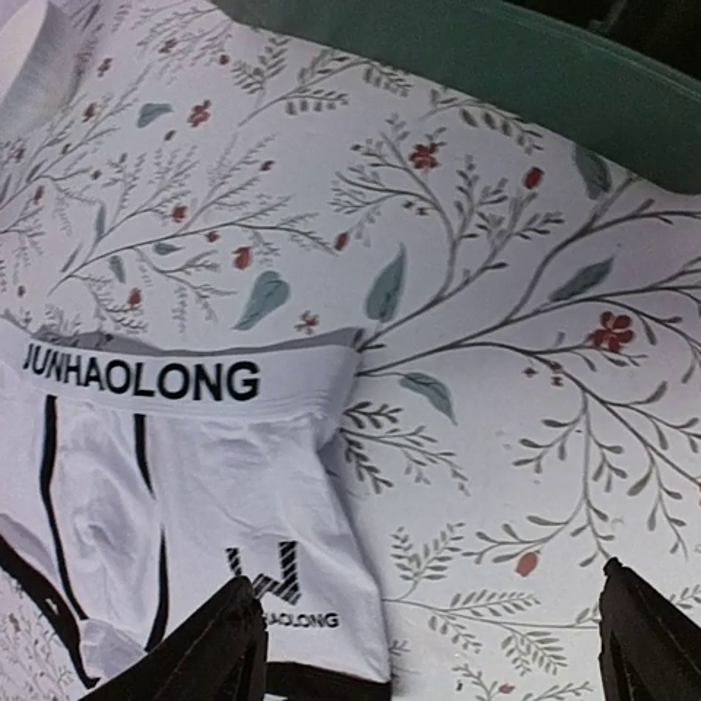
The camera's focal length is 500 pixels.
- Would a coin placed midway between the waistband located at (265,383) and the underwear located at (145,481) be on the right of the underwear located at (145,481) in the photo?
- yes
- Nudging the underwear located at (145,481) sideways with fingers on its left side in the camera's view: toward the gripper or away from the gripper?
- toward the gripper
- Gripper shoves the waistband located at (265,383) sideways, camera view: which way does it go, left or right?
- left
